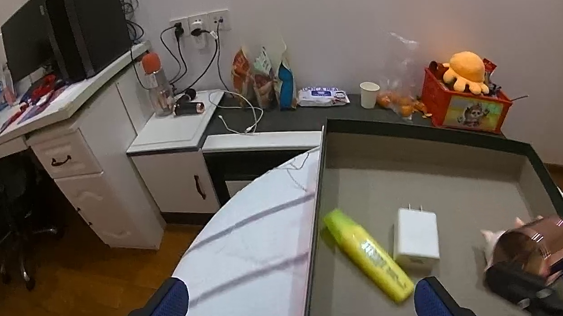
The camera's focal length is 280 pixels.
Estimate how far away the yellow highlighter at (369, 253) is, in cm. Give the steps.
Real span ≈ 2.7 cm
Edge pixels: (357, 266), (379, 244)
Span in pixels = √((379 - 357)² + (266 - 244)²) = 31 px
Distance from the camera = focal length · real span / span in pixels = 280 · 2.7 / 31 = 24.4 cm
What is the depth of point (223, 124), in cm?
96.6
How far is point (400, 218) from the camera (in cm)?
24.4
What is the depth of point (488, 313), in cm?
19.5
